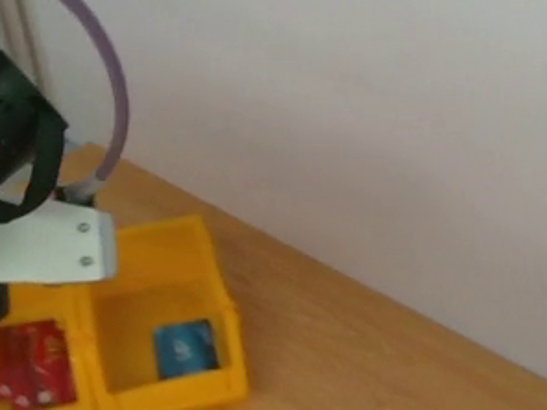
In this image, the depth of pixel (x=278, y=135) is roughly 70.1 cm.
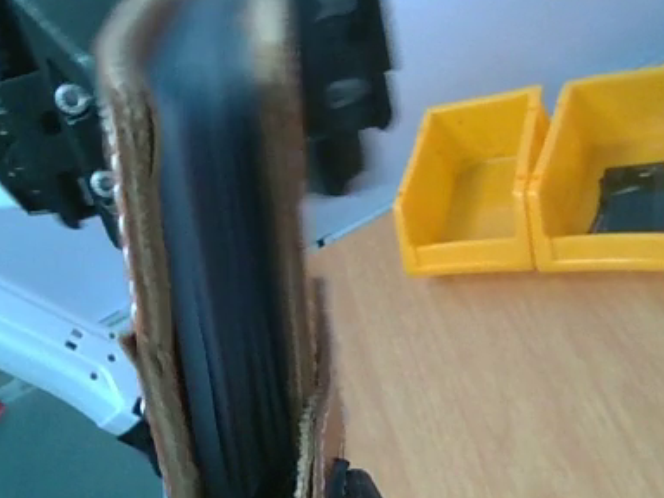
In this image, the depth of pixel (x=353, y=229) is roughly 80.6 cm.
